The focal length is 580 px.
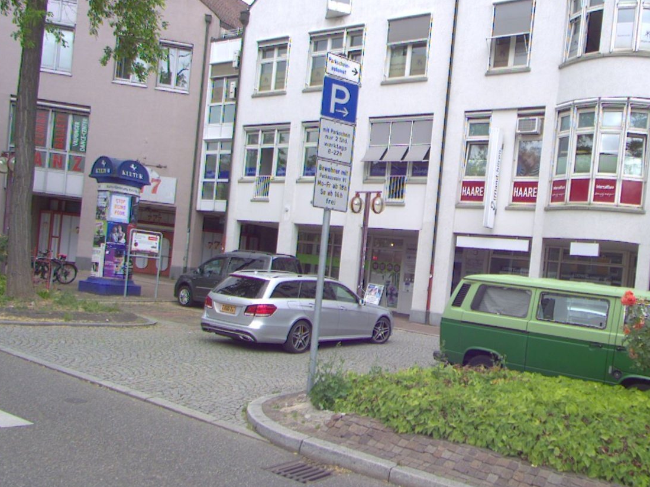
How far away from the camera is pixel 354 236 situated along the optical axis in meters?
21.5

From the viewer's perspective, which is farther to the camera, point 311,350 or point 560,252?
point 560,252

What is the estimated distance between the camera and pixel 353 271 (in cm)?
2140

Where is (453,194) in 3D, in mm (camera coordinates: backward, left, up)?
(-19072, -4247, 1579)

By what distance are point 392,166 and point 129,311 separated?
32.9ft

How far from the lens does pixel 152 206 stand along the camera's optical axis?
29.8 m

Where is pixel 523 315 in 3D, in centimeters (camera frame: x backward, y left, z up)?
(-883, -312, -109)

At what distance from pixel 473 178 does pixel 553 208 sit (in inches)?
125

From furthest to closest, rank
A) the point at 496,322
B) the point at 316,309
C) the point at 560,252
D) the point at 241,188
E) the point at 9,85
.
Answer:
1. the point at 9,85
2. the point at 241,188
3. the point at 560,252
4. the point at 316,309
5. the point at 496,322

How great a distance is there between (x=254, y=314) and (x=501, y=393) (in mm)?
6260

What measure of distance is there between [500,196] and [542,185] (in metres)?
1.43

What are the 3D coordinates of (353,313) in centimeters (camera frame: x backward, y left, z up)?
(-1292, -66, -149)

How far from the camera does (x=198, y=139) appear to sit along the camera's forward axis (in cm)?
2925

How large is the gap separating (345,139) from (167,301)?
46.2ft

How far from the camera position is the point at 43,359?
8.50 m

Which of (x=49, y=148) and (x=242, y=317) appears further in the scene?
(x=49, y=148)

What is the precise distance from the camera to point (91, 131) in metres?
29.2

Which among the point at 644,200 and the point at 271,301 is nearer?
the point at 271,301

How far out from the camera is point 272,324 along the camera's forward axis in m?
11.0

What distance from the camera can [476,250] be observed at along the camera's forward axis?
2109 centimetres

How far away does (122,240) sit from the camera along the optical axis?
19.6m

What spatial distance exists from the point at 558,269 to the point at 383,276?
24.3 feet

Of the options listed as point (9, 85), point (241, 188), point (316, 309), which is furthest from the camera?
point (9, 85)
